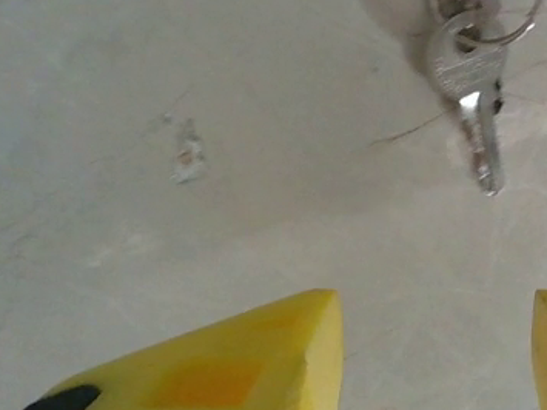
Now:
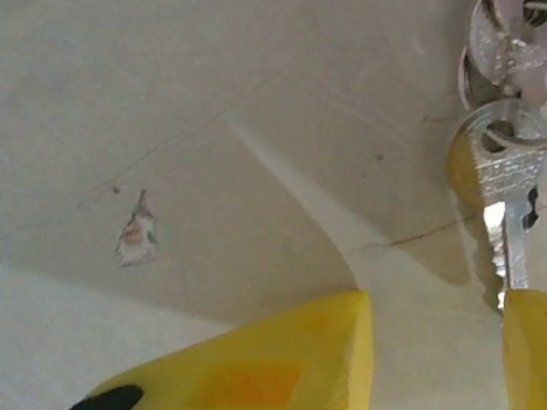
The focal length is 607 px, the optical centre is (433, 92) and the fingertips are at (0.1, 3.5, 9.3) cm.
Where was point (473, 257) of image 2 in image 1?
[456, 141]
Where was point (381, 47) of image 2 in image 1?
out of view
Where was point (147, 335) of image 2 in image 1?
[204, 237]
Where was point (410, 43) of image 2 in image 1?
out of view
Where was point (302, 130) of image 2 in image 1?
[311, 54]
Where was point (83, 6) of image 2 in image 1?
out of view
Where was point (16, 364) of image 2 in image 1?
[104, 274]
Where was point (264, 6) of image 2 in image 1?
out of view
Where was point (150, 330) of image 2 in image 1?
[206, 234]
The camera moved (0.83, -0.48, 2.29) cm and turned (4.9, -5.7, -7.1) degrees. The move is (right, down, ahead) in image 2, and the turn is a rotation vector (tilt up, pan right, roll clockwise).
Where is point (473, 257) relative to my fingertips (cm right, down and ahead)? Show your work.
Same point in image 1: (456, 141)
Lens distortion: small
Corrected for the turn = (456, 141) rotated by (-4.9, 5.7, 7.1) degrees = (508, 201)
Parallax in y = 201 - 257 = -56 px
Pixels from centre = 201 - 92 = 109 px
Depth = (focal length * move down - pixels from centre * move ahead) / parallax = (607 * (-0.48) - 109 * 2.29) / (-56) = (-291.36 - 249.61) / (-56) = -540.97 / (-56) = 9.7 cm
Right of the camera = (x - centre x) * depth / focal length = (473 - 433) * 9.7 / 607 = 0.6 cm
Down from the camera = (y - centre y) * depth / focal length = (257 - 92) * 9.7 / 607 = 2.6 cm
From the fingertips = (right, down, depth) - fingertips = (0.6, 2.6, 9.7) - (0.1, 3.5, 9.3) = (0.5, -0.9, 0.4) cm
Would closing now pinch that exact spot? maybe
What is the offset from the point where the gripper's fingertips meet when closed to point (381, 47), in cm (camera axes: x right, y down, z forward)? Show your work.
Same point in image 1: out of view, so can't triangulate
Depth ≈ 8.4 cm
Right of the camera = (x - centre x) * depth / focal length = (381 - 433) * 8.4 / 607 = -0.7 cm
Down from the camera = (y - centre y) * depth / focal length = (47 - 92) * 8.4 / 607 = -0.6 cm
From the fingertips = (right, down, depth) - fingertips = (-0.7, -0.6, 8.4) - (0.1, 3.5, 9.3) = (-0.8, -4.1, -0.9) cm
Would closing now pinch that exact spot? no
